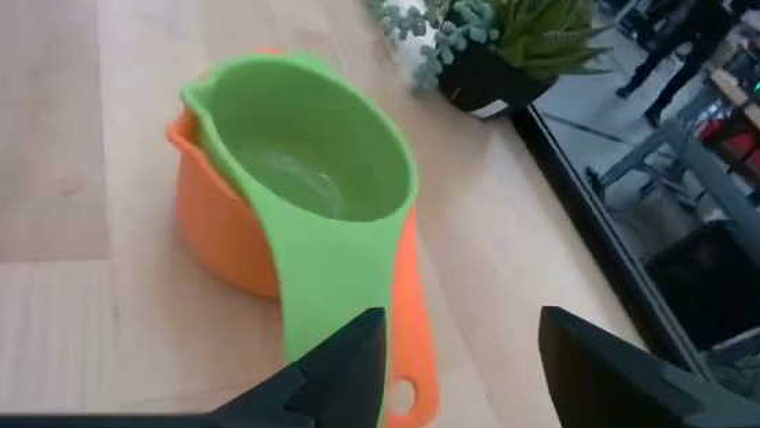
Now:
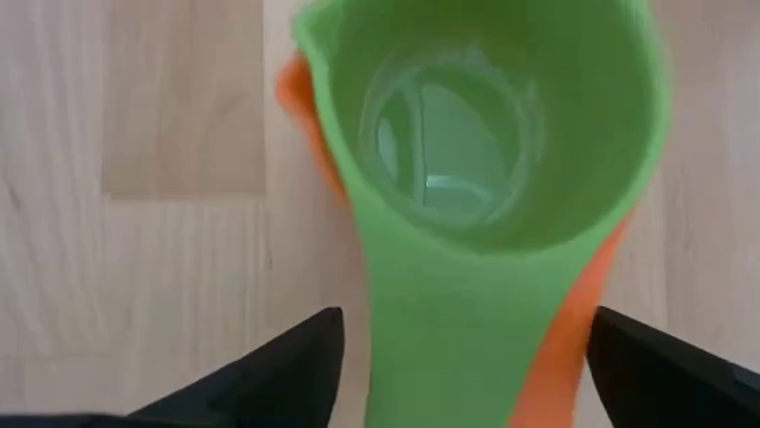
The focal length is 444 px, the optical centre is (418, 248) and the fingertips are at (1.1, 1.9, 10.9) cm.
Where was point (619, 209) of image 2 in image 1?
[404, 207]
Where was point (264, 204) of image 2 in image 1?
[109, 265]
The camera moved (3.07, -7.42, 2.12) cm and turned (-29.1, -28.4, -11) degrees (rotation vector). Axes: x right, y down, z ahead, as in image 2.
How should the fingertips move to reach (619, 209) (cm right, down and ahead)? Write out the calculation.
Same point in image 1: (404, 207)
Lens distortion: small
With the camera's turn undone = (404, 207) rotated by (29.1, 28.4, 11) degrees = (710, -62)
Parallax in y = -62 - 209 = -271 px
Pixels from centre = -62 - 248 = -310 px
Depth = (focal length × move down - pixels from centre × move ahead) / parallax = (444 × (-7.42) - (-310) × 2.12) / (-271) = (-3294.48 - (-657.2)) / (-271) = -2637.28 / (-271) = 9.7 cm
Right of the camera = (x - centre x) × depth / focal length = (619 - 418) × 9.7 / 444 = 4.4 cm
Down from the camera = (y - centre y) × depth / focal length = (209 - 248) × 9.7 / 444 = -0.9 cm
Offset = (right, down, depth) - fingertips = (4.4, -0.9, 9.7) - (1.1, 1.9, 10.9) = (3.3, -2.8, -1.2) cm
Between the fingers? no
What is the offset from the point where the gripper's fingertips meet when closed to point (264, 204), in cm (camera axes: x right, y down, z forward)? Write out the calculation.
Same point in image 1: (109, 265)
Lens distortion: small
With the camera's turn undone = (109, 265) rotated by (29.1, 28.4, 11) degrees = (374, 1)
Parallax in y = 1 - 204 = -203 px
Pixels from centre = 1 - 248 = -247 px
Depth = (focal length × move down - pixels from centre × move ahead) / parallax = (444 × (-7.42) - (-247) × 2.12) / (-203) = (-3294.48 - (-523.64)) / (-203) = -2770.84 / (-203) = 13.6 cm
Right of the camera = (x - centre x) × depth / focal length = (264 - 418) × 13.6 / 444 = -4.7 cm
Down from the camera = (y - centre y) × depth / focal length = (204 - 248) × 13.6 / 444 = -1.3 cm
Offset = (right, down, depth) - fingertips = (-4.7, -1.3, 13.6) - (1.1, 1.9, 10.9) = (-5.8, -3.2, 2.7) cm
Between the fingers? no
